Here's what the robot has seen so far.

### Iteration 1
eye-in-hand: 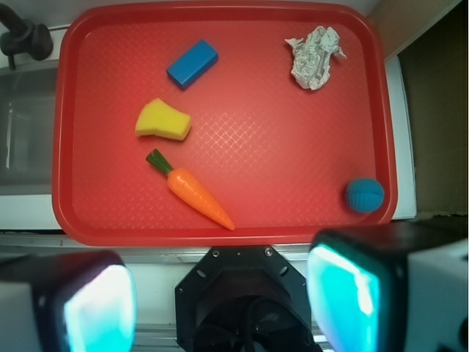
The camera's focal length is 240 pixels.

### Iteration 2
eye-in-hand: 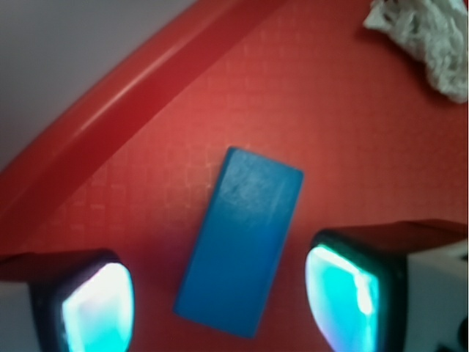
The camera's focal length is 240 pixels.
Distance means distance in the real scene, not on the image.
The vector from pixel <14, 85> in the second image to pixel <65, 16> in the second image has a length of 1.5 in.
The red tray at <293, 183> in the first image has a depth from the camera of 11.5 in.
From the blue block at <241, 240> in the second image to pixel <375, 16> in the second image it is 4.7 in.
